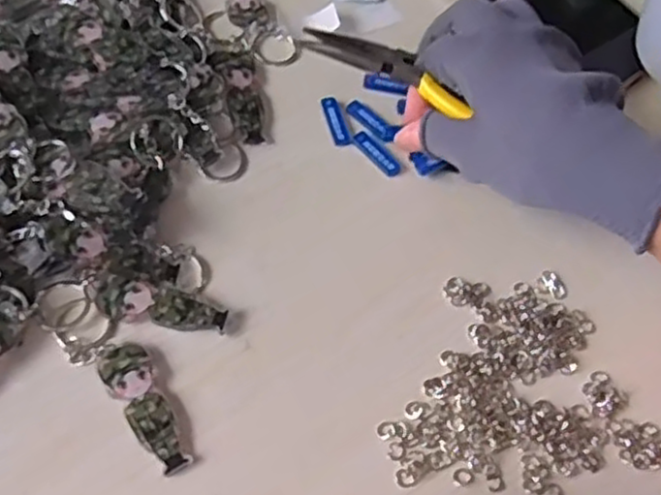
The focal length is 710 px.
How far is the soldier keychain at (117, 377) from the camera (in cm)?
30.1
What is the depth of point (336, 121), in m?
0.373
